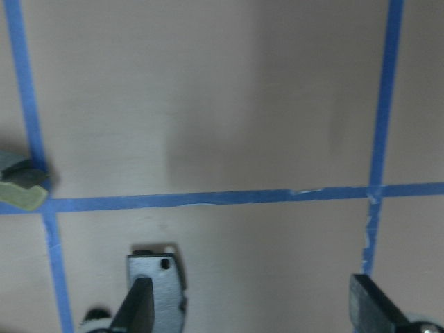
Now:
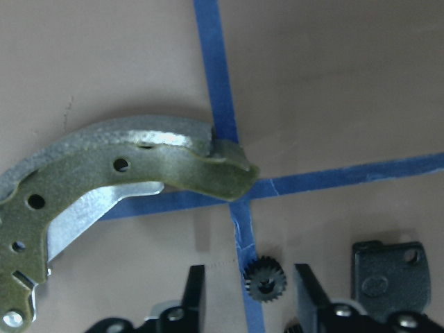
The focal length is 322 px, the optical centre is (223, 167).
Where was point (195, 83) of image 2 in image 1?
[17, 130]
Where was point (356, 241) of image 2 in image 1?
[134, 250]
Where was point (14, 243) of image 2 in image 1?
out of view
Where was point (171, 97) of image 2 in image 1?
[1, 137]
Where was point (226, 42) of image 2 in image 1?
[38, 107]
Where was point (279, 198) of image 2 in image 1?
[77, 213]
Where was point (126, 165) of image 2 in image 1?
out of view
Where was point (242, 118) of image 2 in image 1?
[49, 156]
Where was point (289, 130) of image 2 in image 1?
[82, 167]
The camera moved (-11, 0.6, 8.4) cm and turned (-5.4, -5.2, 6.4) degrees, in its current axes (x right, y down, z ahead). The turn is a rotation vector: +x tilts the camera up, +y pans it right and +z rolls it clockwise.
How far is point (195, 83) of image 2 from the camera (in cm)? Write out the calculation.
Same point in image 1: (17, 130)
Lens distortion: small
Without the rotation = (17, 130) rotated by (5.4, 5.2, -6.4) degrees = (50, 122)
Shift in x = 50 − 195 = -145 px
Pixels from centre = 50 − 223 = -173 px
Depth = (focal length × move right − pixels from centre × move ahead) ÷ shift = (322 × (-11) − (-173) × 8.4) ÷ (-145) = (-3542 − (-1453.2)) ÷ (-145) = -2088.8 ÷ (-145) = 14.4 cm
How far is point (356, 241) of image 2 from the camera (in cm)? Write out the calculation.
Same point in image 1: (134, 250)
Lens distortion: small
Without the rotation = (134, 250) rotated by (5.4, 5.2, -6.4) degrees = (174, 224)
Shift in x = 174 − 356 = -182 px
Pixels from centre = 174 − 223 = -49 px
Depth = (focal length × move right − pixels from centre × move ahead) ÷ shift = (322 × (-11) − (-49) × 8.4) ÷ (-182) = (-3542 − (-411.6)) ÷ (-182) = -3130.4 ÷ (-182) = 17.2 cm
